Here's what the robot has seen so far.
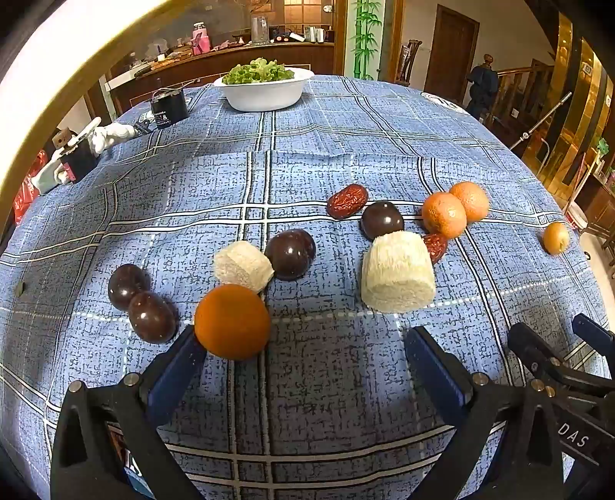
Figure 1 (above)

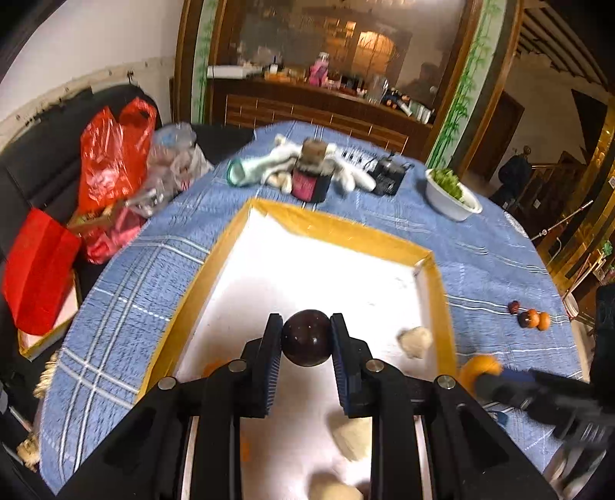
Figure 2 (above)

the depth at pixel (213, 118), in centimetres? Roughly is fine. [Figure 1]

27 centimeters

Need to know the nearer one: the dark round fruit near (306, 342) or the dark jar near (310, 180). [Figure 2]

the dark round fruit

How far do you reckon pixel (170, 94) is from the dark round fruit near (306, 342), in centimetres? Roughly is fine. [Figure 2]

172 centimeters

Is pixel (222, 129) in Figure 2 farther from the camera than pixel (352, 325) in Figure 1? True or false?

true

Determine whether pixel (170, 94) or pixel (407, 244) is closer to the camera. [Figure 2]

pixel (407, 244)

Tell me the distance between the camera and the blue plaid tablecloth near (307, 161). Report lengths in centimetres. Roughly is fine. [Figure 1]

19 centimeters

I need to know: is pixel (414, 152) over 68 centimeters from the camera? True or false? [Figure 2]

true

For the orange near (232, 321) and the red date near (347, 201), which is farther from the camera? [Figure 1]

the red date

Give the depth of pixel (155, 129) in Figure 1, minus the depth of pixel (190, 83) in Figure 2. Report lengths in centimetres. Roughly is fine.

-76 centimeters

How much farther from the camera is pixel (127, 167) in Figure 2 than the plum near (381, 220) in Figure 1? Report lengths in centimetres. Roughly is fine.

36 centimeters

